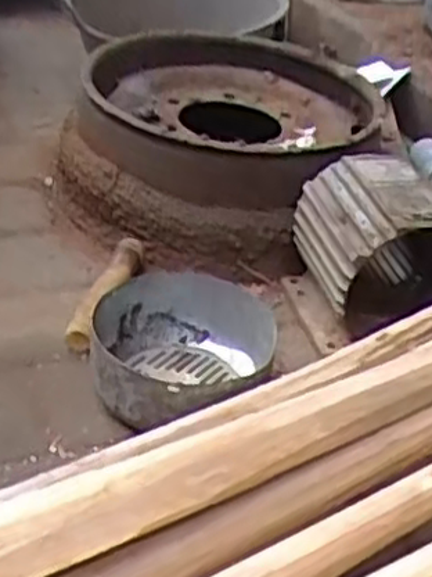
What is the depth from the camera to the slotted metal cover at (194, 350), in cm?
84.7
